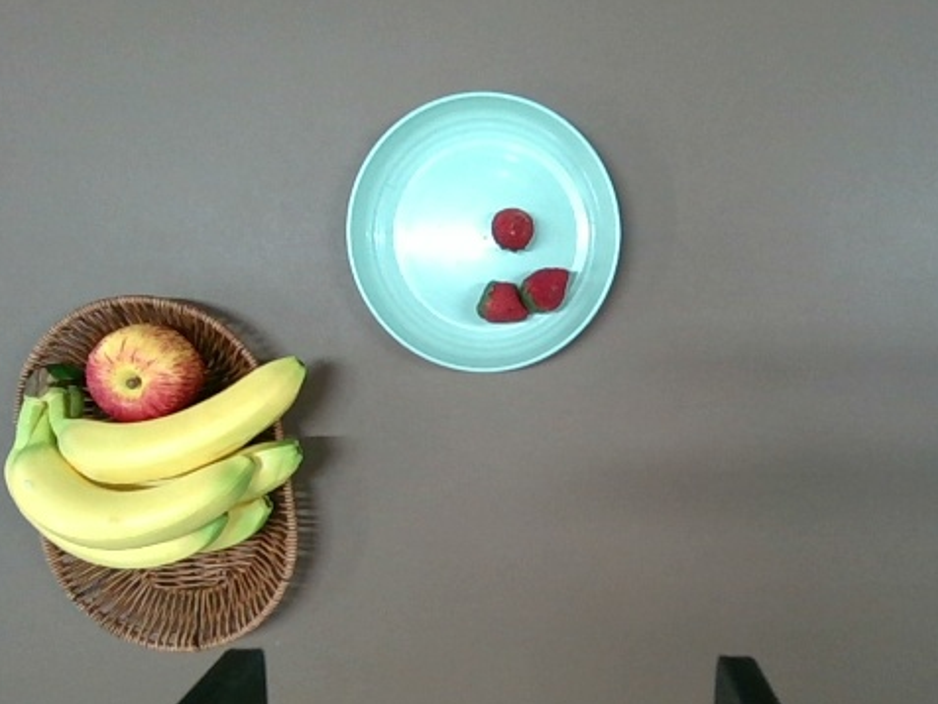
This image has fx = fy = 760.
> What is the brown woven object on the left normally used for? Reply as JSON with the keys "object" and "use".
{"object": "wicker basket", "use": "holding or carrying items such as food"}
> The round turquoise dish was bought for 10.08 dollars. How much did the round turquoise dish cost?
The round turquoise dish cost 10.08 dollars.
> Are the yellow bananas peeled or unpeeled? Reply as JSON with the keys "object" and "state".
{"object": "bananas", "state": "unpeeled"}
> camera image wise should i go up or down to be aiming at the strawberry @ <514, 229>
That's a move up.
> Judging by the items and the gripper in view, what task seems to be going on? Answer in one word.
Sorting
